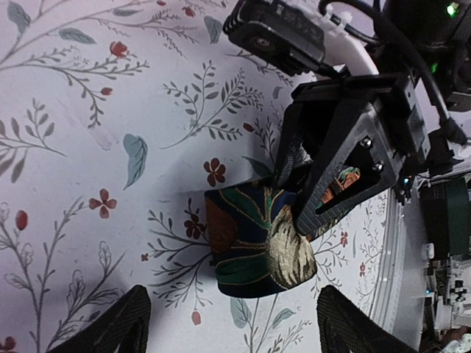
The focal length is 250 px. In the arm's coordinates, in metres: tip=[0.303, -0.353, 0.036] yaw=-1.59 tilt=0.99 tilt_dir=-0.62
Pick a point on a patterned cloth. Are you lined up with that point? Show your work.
Patterned cloth: pixel (262, 257)
Spot straight below the gripper: (189, 289)
Gap right in the picture ≈ 0.015 m
Gap up in the picture ≈ 0.017 m
Picture right, in the arm's axes = (cos(yaw), sin(yaw)) = (cos(-1.59), sin(-1.59)) = (-0.019, -1.000)
Picture up, in the arm's axes = (-sin(yaw), cos(yaw)) = (1.000, -0.019)
Move = gap right × picture right + gap up × picture up = 0.015 × (-0.019, -1.000) + 0.017 × (1.000, -0.019) = (0.017, -0.015) m
Goal = tip + move = (0.303, -0.353) + (0.017, -0.015) = (0.320, -0.368) m
Length of the move = √(0.017² + (-0.015)²) = 0.023 m
Lined up (within 0.02 m)? 0.023 ≥ 0.02, so no
